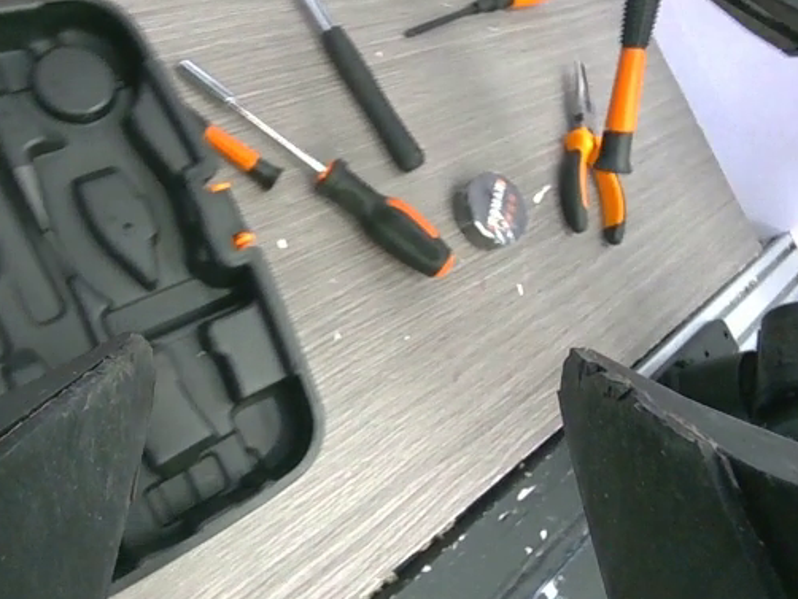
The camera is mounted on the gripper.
- end effector advance needed to reach the large screwdriver at (396, 228): 0.21 meters
- end effector advance needed to reach the hammer at (334, 38): 0.33 meters
- the large screwdriver at (396, 228) offset left or right of the jaws: 0.02 meters right
- L/R of the hammer at (334, 38) w.r.t. gripper: Left
